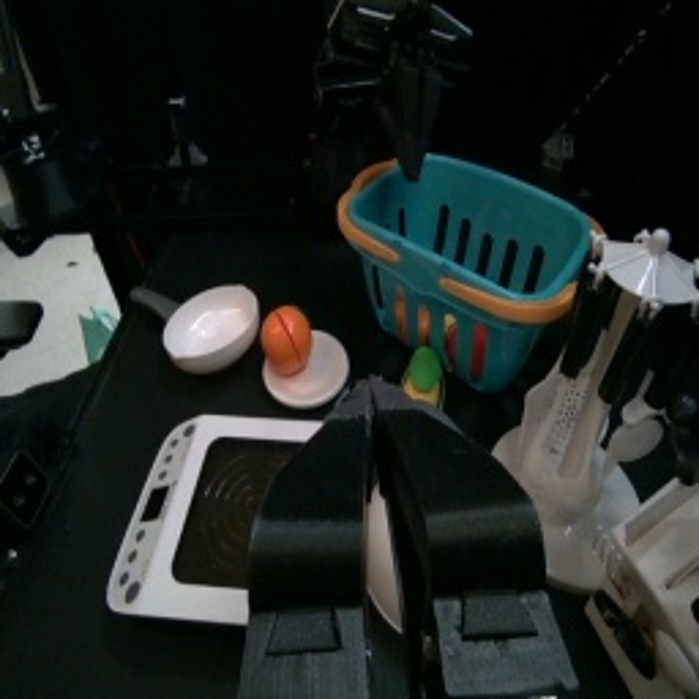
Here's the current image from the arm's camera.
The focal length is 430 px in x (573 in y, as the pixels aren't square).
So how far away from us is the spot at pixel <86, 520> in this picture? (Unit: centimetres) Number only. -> 44.8
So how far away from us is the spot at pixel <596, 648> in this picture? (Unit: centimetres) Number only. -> 32.8
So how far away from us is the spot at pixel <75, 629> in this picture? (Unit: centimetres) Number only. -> 37.7
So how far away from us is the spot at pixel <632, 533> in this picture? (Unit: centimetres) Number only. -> 25.9
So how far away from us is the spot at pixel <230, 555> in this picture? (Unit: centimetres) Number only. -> 38.4
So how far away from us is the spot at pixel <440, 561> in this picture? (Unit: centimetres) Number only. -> 7.2
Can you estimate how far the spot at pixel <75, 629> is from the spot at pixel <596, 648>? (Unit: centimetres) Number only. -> 43.8
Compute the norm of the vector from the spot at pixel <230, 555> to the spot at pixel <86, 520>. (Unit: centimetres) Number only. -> 18.3
